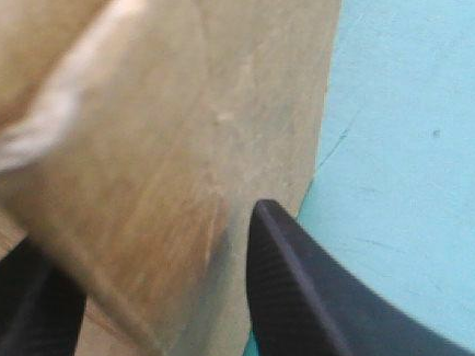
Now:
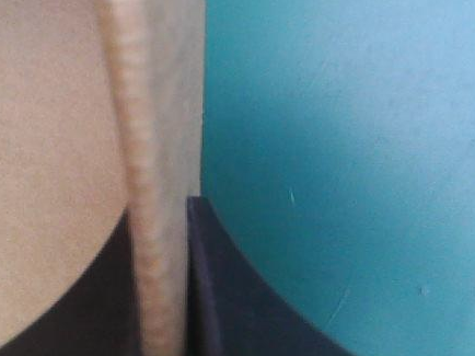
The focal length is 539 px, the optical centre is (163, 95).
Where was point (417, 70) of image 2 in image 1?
out of view
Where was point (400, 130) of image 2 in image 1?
out of view
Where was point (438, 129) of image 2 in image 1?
out of view
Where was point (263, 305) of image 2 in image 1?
on the gripper
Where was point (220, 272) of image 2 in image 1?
on the gripper
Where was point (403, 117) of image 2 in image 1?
out of view
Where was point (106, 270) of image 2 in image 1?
on the gripper
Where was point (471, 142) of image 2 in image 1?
out of view
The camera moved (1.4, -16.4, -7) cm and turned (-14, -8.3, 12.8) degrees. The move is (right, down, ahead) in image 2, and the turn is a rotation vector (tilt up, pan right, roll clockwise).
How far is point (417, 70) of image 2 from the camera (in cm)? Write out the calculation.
Match in image 1: out of view, so can't triangulate
Estimated depth ≈ 29.2 cm
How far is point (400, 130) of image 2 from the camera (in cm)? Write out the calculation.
Match in image 1: out of view, so can't triangulate
Estimated depth ≈ 29.1 cm
